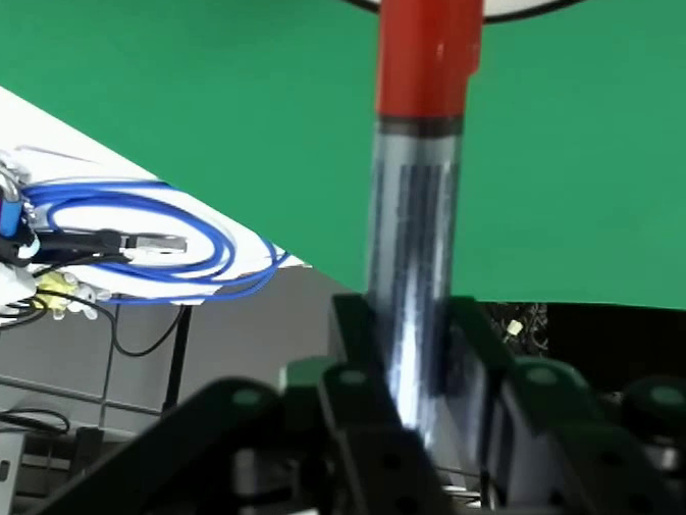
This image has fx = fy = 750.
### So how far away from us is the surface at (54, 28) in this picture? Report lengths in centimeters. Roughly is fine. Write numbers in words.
thirty-four centimetres

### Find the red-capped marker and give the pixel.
(426, 42)

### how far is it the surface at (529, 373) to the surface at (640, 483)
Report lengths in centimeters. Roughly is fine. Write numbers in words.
four centimetres

